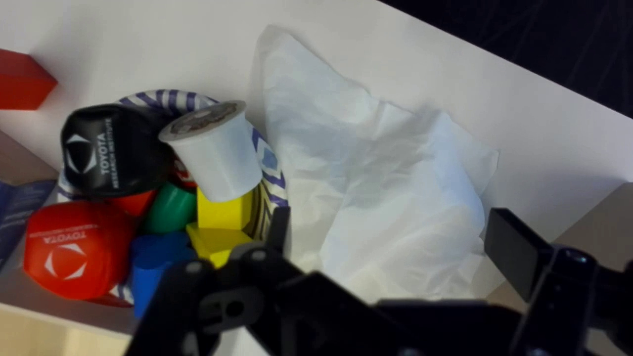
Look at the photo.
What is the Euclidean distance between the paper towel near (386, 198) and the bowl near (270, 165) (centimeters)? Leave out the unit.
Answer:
7.5
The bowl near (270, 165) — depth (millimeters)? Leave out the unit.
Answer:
226
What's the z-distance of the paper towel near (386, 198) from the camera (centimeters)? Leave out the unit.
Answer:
22.6
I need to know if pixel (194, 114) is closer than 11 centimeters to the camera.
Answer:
No
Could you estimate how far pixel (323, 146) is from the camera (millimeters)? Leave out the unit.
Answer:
242
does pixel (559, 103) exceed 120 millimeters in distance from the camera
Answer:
Yes
